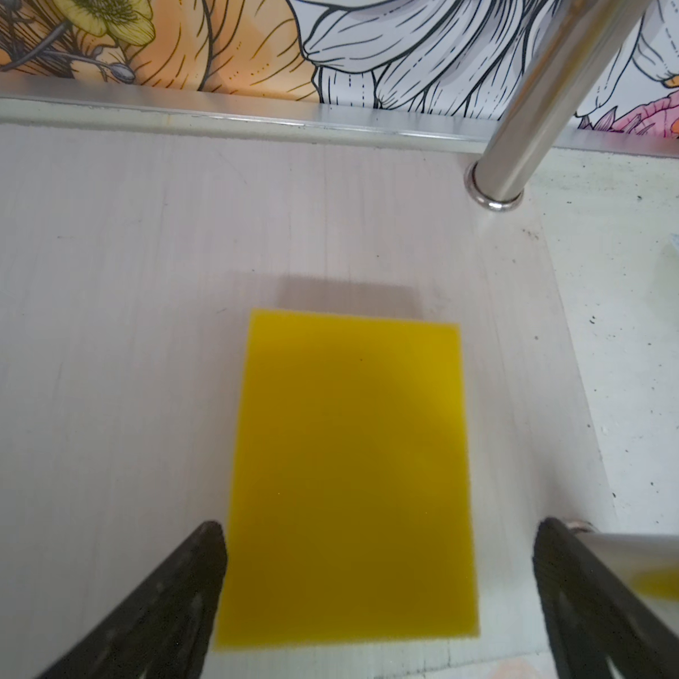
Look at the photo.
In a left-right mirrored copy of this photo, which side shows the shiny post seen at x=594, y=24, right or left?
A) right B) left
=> B
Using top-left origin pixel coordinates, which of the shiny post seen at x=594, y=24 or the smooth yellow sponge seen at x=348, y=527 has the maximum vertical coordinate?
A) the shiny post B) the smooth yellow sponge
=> B
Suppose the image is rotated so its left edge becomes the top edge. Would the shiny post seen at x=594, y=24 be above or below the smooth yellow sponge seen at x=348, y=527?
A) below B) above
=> A
